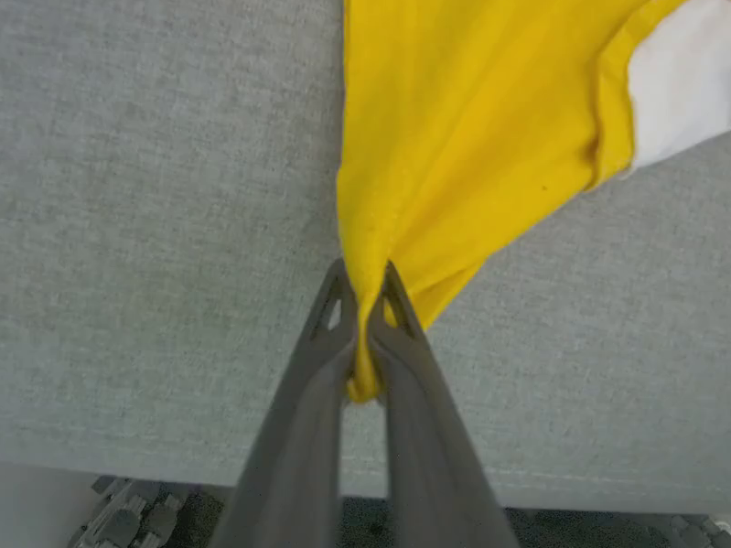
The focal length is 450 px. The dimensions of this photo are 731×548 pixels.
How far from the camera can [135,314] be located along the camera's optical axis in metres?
0.119

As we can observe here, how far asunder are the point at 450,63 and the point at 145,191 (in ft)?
0.295

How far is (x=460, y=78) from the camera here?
121 millimetres

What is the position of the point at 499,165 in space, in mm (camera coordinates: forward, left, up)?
(131, -39, 32)

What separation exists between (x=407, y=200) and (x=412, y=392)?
0.061 metres

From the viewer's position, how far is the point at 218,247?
12.0 cm

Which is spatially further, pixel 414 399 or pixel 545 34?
pixel 545 34

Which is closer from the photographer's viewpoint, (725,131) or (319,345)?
(319,345)

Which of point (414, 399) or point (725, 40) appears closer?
point (414, 399)

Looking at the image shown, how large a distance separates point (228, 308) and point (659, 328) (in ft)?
0.486

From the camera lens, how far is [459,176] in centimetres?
13.0

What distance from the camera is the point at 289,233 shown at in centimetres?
12.4

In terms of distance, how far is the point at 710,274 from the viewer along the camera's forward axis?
6.42 inches

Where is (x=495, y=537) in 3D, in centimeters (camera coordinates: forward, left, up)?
(5.5, -1.5, -3.1)

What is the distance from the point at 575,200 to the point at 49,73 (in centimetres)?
15.5

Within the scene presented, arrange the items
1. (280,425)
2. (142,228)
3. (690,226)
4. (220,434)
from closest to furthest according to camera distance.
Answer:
(280,425) → (142,228) → (220,434) → (690,226)

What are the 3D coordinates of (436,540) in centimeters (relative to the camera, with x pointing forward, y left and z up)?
(5.7, -0.9, -3.3)

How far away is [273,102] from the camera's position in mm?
117

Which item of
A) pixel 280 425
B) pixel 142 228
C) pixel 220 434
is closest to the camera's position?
pixel 280 425

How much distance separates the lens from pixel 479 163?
0.131 m

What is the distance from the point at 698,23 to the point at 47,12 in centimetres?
19.3

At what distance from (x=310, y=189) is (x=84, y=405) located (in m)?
0.089

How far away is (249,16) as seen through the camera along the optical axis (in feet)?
0.371
